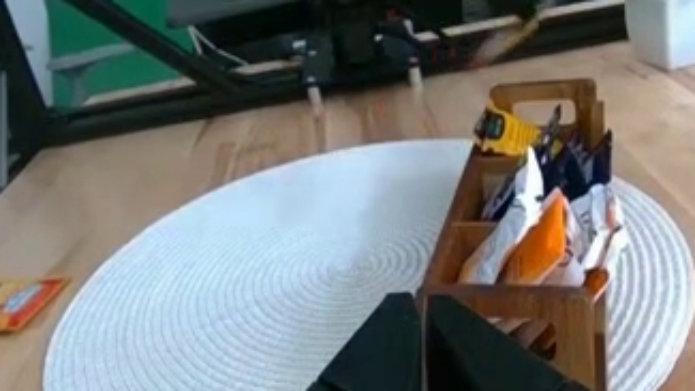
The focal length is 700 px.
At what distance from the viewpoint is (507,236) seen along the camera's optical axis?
27.3 cm

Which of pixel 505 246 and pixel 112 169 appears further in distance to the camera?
pixel 112 169

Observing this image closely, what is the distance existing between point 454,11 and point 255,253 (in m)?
0.636

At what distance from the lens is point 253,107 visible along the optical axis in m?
0.763

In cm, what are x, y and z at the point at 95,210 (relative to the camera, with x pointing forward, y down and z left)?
(58.6, 1.3, 21.1)

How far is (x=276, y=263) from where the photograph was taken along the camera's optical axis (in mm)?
448

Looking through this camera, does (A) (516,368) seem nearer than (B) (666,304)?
Yes

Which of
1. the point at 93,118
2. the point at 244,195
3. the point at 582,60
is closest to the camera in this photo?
the point at 244,195

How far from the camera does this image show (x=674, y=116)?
0.534 m

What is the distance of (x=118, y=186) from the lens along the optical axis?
626mm

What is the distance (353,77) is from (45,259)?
35.7cm

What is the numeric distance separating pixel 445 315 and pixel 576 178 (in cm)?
22.9

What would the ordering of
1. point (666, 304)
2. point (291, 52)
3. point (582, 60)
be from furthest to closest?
point (291, 52) → point (582, 60) → point (666, 304)

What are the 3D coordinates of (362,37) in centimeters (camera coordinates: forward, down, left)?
(72.9, -16.5, -1.6)

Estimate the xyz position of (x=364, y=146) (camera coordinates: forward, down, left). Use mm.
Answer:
(597, -42, -15)

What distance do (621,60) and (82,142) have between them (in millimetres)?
571

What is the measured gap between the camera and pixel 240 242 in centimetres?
48.1

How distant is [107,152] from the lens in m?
0.721

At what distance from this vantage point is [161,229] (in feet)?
1.719

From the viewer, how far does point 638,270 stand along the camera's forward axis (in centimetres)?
36.7

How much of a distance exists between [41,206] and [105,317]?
0.777 feet

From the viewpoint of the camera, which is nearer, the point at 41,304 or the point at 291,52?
the point at 41,304

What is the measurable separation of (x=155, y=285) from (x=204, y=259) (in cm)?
3.7
